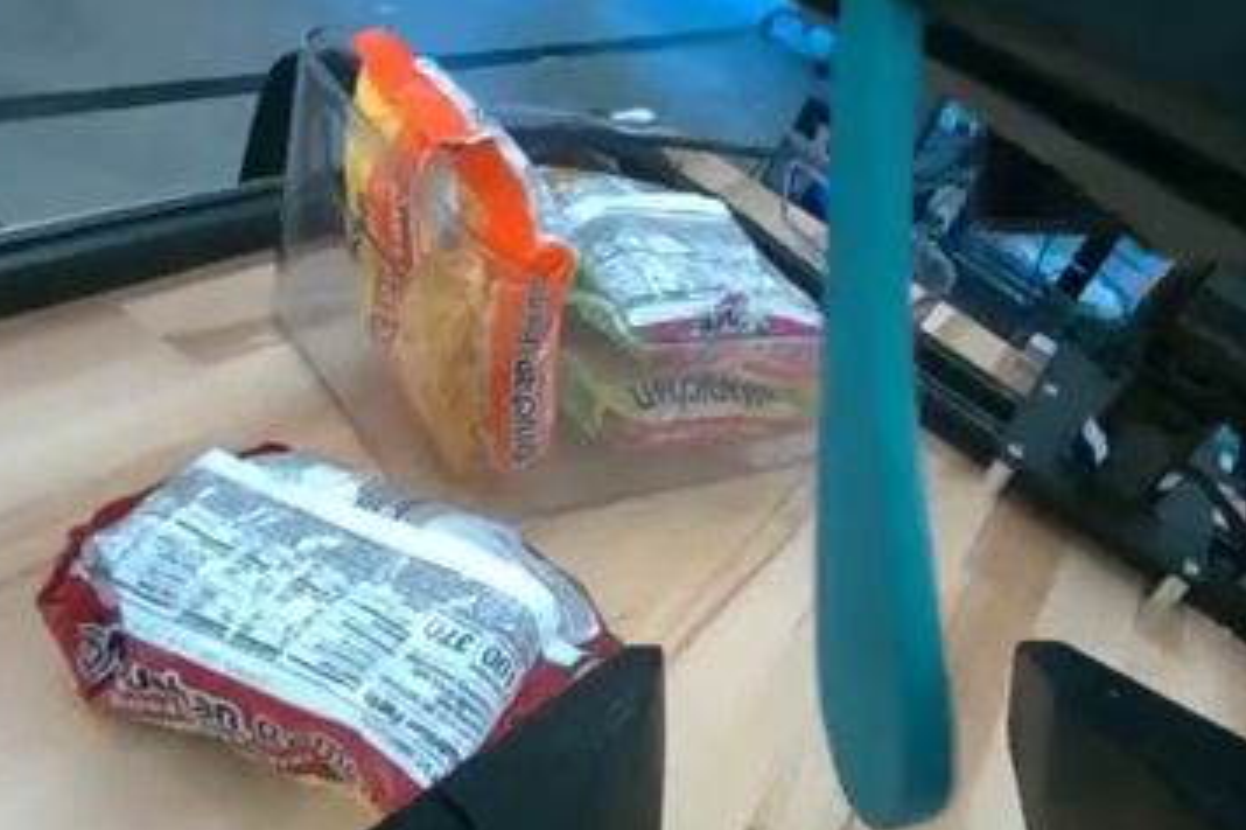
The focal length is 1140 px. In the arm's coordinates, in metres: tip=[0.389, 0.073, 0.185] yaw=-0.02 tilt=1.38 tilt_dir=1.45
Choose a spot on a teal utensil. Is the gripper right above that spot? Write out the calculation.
Teal utensil: pixel (873, 383)
Going straight down, the gripper lands at: (857, 695)
Gap right in the image: about -0.011 m
Gap up in the image: about 0.009 m
Image right, in the arm's axes = (cos(yaw), sin(yaw)) = (cos(-0.02), sin(-0.02)) = (1.000, -0.020)
Image up, in the arm's axes = (-sin(yaw), cos(yaw)) = (0.020, 1.000)
Move = gap right * image right + gap up * image up = -0.011 * (1.000, -0.020) + 0.009 * (0.020, 1.000) = (-0.011, 0.009) m
Goal = tip + move = (0.389, 0.073) + (-0.011, 0.009) = (0.378, 0.082) m
Length of the move = sqrt((-0.011)^2 + 0.009^2) = 0.014 m
Lined up (within 0.02 m)? 0.014 < 0.02, so yes
